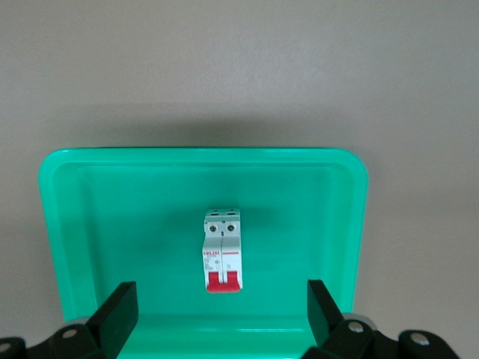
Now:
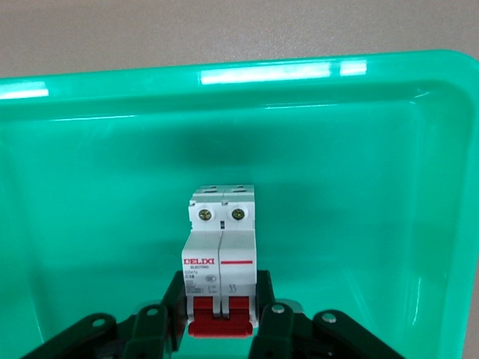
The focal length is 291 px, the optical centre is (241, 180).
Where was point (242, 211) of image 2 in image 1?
[233, 226]
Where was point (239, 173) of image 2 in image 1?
[231, 202]
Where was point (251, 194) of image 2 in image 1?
[238, 216]
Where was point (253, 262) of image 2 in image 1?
[239, 253]
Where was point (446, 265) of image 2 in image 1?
[344, 258]
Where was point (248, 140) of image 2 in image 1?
[236, 183]
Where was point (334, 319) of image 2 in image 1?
on the gripper
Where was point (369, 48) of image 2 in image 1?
[306, 136]
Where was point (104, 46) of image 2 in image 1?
[153, 127]
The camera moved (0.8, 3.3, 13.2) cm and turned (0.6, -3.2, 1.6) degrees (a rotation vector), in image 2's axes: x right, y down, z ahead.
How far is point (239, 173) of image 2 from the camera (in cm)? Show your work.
Match in image 1: (231, 202)
Lens distortion: small
Without the rotation = (231, 202) rotated by (-0.6, 3.2, -1.6) degrees = (248, 205)
Disparity in y = 205 - 173 = 32 px
Pixels from centre = 205 - 180 = 25 px
Depth = (focal length * move down - pixels from centre * move ahead) / disparity = (291 * 3.3 - 25 * 13.2) / 32 = (960.3 - 330) / 32 = 630.3 / 32 = 19.7 cm
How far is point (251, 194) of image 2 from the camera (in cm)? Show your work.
Match in image 1: (238, 216)
Lens distortion: small
Without the rotation = (238, 216) rotated by (-0.6, 3.2, -1.6) degrees = (255, 219)
Disparity in y = 219 - 194 = 25 px
Pixels from centre = 219 - 180 = 39 px
Depth = (focal length * move down - pixels from centre * move ahead) / disparity = (291 * 3.3 - 39 * 13.2) / 25 = (960.3 - 514.8) / 25 = 445.5 / 25 = 17.8 cm
